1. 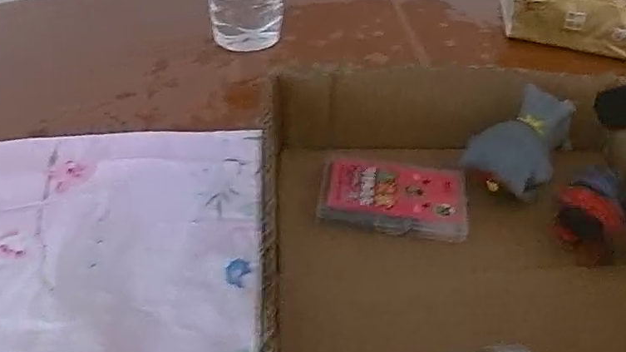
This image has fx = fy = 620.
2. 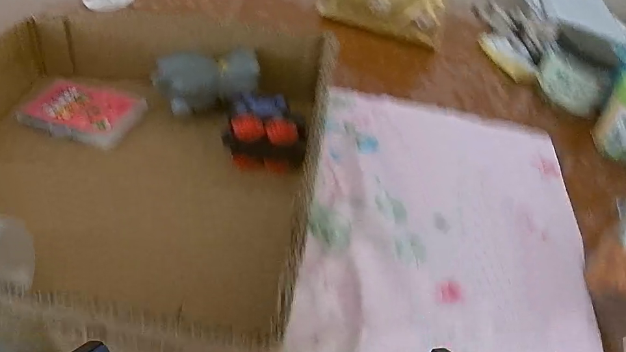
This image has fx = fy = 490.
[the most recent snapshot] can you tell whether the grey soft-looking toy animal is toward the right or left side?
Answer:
left
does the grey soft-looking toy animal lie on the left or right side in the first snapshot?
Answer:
right
